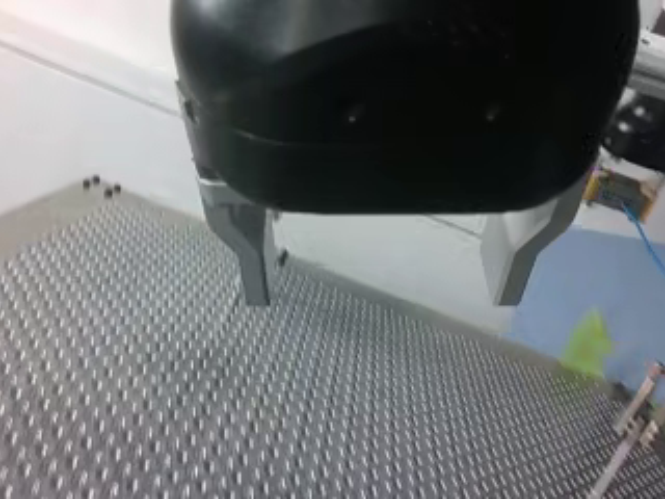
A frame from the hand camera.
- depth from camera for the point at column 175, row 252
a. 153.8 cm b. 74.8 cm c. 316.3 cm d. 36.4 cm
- b
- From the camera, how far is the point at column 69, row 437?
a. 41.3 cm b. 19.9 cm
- a
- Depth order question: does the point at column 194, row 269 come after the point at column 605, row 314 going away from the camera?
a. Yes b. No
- b
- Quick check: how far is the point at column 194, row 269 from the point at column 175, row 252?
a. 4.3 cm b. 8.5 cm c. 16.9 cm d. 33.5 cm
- a
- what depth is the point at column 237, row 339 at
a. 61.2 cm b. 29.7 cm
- a
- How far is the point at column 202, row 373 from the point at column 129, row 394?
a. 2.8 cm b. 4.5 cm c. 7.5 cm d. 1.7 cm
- c
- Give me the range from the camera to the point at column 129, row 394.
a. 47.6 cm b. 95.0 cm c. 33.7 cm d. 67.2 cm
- a
